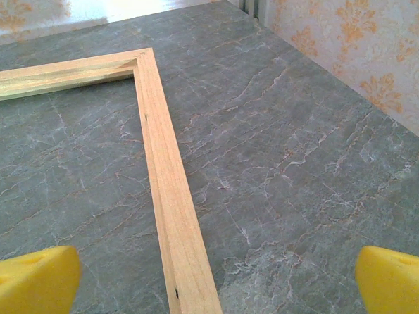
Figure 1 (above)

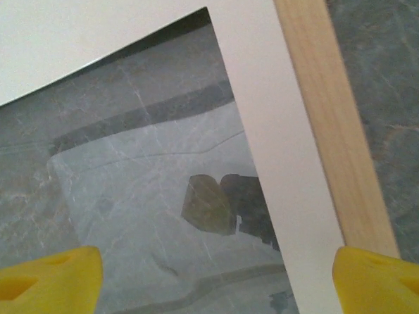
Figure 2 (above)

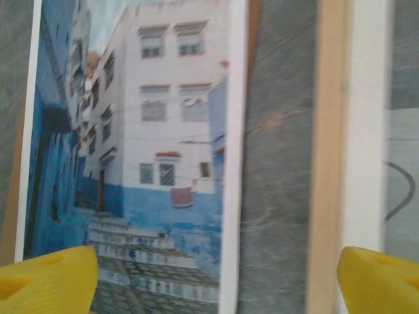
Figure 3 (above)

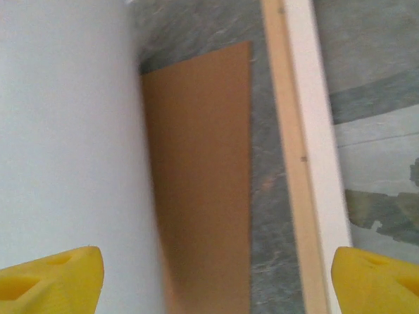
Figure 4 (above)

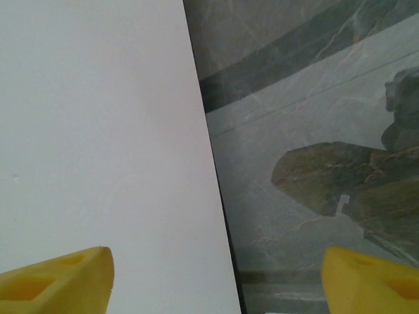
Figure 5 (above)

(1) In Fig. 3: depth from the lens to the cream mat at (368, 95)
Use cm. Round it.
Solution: 18 centimeters.
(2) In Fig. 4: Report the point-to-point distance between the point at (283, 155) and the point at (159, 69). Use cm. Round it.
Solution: 24 centimeters.
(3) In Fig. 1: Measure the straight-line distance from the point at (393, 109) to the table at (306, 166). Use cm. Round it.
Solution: 17 centimeters.
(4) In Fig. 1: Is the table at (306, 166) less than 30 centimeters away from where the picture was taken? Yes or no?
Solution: Yes.
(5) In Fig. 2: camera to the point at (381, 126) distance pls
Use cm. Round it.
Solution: 12 centimeters.
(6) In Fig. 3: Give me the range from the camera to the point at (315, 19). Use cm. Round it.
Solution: 22 centimeters.
